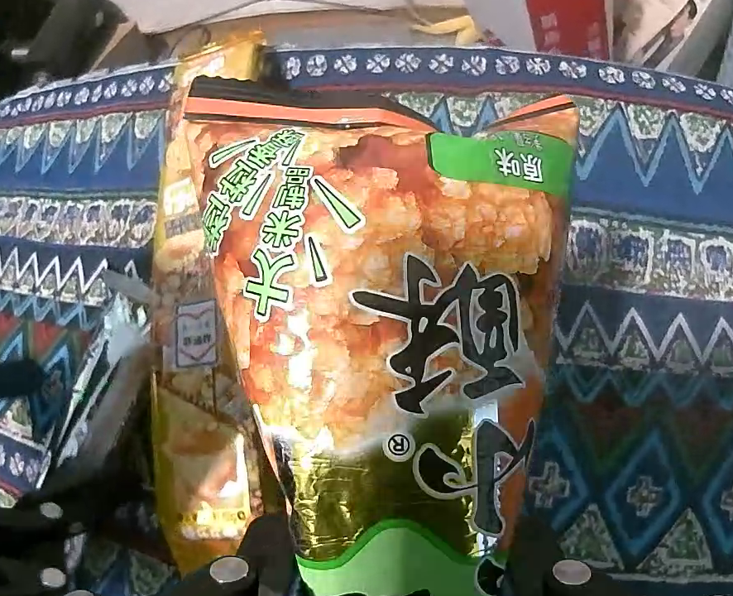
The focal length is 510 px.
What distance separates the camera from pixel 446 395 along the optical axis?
76mm

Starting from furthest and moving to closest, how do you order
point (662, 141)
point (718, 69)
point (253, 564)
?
point (718, 69) > point (662, 141) > point (253, 564)

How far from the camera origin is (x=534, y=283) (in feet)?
0.270

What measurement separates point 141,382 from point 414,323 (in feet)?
0.467

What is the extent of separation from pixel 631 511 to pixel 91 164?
30.1cm

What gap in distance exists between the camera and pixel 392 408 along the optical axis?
0.246 ft

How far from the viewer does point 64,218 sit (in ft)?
0.790

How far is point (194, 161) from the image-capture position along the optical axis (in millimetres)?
96

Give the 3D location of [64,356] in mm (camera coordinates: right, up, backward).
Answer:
(-145, -24, -213)

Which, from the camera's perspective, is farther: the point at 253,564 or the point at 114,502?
the point at 114,502

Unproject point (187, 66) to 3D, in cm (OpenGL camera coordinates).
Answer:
(-8.4, 10.9, -21.1)

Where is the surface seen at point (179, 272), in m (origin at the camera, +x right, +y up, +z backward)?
(-0.067, 0.010, -0.175)

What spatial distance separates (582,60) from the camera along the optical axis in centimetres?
18.7

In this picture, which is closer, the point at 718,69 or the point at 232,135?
the point at 232,135

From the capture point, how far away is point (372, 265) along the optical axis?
79mm

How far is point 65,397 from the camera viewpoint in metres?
0.204

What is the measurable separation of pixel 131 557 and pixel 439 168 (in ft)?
0.610

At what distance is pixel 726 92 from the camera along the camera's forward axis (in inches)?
6.61

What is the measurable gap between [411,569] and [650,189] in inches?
6.55

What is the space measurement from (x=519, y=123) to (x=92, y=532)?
214mm

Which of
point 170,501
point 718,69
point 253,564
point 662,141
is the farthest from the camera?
point 718,69

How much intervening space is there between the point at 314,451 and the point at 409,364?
0.78 inches

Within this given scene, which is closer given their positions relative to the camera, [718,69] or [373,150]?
[373,150]
